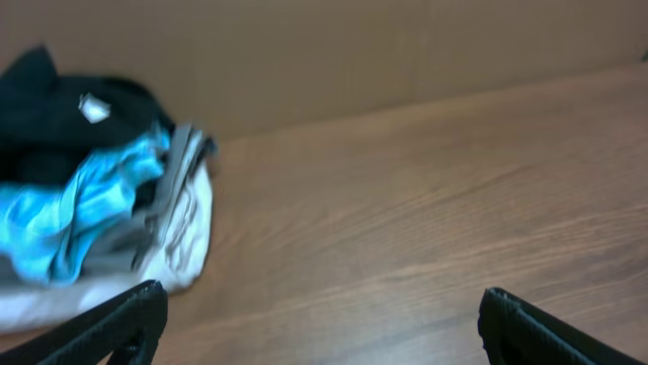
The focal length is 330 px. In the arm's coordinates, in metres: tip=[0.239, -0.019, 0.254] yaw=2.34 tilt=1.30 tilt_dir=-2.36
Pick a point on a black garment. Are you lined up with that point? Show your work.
Black garment: at (51, 137)
Where the gripper would land if lowered straight down: below the image
Offset right in the image ≈ -0.258 m
Offset up in the image ≈ 0.205 m
Image right, in the arm's axes = (cos(yaw), sin(yaw)) = (cos(2.34), sin(2.34)) = (-0.696, 0.718)
Image up, in the arm's axes = (-sin(yaw), cos(yaw)) = (-0.718, -0.696)
Move = offset right × image right + offset up × image up = -0.258 × (-0.696, 0.718) + 0.205 × (-0.718, -0.696) = (0.032, -0.328) m
Target = tip + move = (0.239, -0.019) + (0.032, -0.328) = (0.271, -0.347) m
Distance to move = √(0.032² + (-0.328)²) = 0.330 m
Lined up (within 0.02 m)? 0.330 ≥ 0.02, so no
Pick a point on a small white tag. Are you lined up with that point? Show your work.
Small white tag: at (95, 110)
Where the gripper would land if lowered straight down: below the image
Offset right in the image ≈ -0.246 m
Offset up in the image ≈ 0.259 m
Image right, in the arm's axes = (cos(yaw), sin(yaw)) = (cos(2.34), sin(2.34)) = (-0.696, 0.718)
Image up, in the arm's axes = (-sin(yaw), cos(yaw)) = (-0.718, -0.696)
Move = offset right × image right + offset up × image up = -0.246 × (-0.696, 0.718) + 0.259 × (-0.718, -0.696) = (-0.015, -0.357) m
Target = tip + move = (0.239, -0.019) + (-0.015, -0.357) = (0.224, -0.376) m
Distance to move = √((-0.015)² + (-0.357)²) = 0.357 m
Lined up (within 0.02 m)? 0.357 ≥ 0.02, so no
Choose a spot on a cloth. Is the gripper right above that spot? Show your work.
Cloth: at (55, 219)
Where the gripper would land if lowered straight down: below the image
Offset right in the image ≈ -0.257 m
Offset up in the image ≈ 0.156 m
Image right, in the arm's axes = (cos(yaw), sin(yaw)) = (cos(2.34), sin(2.34)) = (-0.696, 0.718)
Image up, in the arm's axes = (-sin(yaw), cos(yaw)) = (-0.718, -0.696)
Move = offset right × image right + offset up × image up = -0.257 × (-0.696, 0.718) + 0.156 × (-0.718, -0.696) = (0.067, -0.293) m
Target = tip + move = (0.239, -0.019) + (0.067, -0.293) = (0.306, -0.312) m
Distance to move = √(0.067² + (-0.293)²) = 0.301 m
Lined up (within 0.02 m)? 0.301 ≥ 0.02, so no
